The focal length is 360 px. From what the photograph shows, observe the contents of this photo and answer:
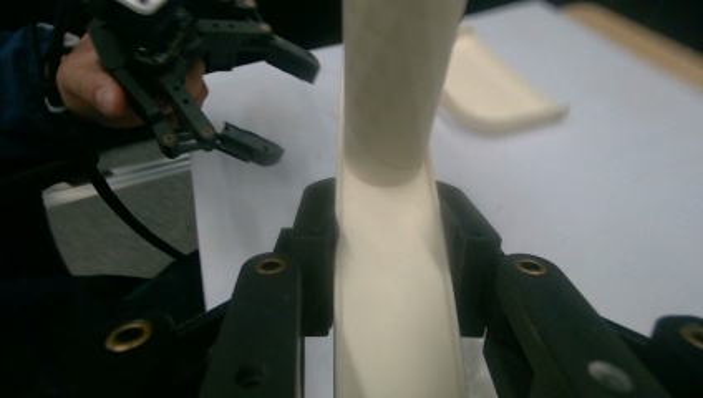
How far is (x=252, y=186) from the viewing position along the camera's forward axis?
30.0 cm

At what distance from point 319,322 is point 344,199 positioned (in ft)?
0.104

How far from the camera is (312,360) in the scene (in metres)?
0.210

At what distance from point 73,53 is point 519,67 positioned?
409 millimetres

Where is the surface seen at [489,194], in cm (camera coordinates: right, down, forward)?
(11.0, -0.3, 28.6)

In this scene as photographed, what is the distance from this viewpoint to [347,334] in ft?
0.244

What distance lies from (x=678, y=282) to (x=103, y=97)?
378 mm

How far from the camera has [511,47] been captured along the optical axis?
1.414ft

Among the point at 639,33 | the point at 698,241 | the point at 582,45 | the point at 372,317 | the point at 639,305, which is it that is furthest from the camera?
the point at 639,33

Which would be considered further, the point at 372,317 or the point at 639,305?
the point at 639,305

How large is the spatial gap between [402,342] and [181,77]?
0.223 metres

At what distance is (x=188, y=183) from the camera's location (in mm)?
1167

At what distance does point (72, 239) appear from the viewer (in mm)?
1040

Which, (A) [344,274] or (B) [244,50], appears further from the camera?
(B) [244,50]

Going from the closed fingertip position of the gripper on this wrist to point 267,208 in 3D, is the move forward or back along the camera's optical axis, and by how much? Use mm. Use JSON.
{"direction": "forward", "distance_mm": 173}

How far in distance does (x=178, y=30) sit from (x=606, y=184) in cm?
33.6

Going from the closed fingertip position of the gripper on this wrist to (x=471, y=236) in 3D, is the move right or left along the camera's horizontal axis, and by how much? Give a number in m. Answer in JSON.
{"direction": "right", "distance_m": 0.018}

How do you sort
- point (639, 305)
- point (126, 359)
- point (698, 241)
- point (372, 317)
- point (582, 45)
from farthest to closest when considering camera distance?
point (582, 45) > point (698, 241) > point (639, 305) > point (372, 317) > point (126, 359)

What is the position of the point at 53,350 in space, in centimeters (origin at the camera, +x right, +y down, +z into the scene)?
(-21.0, 10.8, 25.3)

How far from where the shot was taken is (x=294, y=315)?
59 millimetres

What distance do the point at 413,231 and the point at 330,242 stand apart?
22 mm

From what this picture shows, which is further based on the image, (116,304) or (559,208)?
(116,304)

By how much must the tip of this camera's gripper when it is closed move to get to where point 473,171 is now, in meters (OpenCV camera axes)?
(0.094, -0.029, 0.190)

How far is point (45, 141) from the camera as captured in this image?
0.268 m

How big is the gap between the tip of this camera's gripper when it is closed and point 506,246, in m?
0.177

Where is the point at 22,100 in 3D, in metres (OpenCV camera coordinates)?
(-0.229, -0.068, 0.249)

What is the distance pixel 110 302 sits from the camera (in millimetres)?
294
